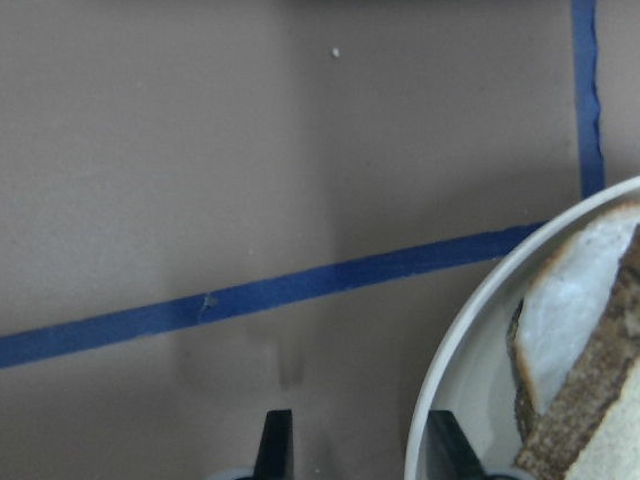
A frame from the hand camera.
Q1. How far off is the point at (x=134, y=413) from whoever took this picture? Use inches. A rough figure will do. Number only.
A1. 7

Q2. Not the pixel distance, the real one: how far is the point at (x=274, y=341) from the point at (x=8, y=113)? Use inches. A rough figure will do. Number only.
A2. 4

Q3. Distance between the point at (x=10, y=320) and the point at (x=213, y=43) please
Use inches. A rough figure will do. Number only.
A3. 4

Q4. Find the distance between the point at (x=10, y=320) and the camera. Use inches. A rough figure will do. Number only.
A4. 6

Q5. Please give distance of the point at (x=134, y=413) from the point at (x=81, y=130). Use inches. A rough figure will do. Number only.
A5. 4

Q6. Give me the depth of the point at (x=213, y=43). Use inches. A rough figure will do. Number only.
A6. 6

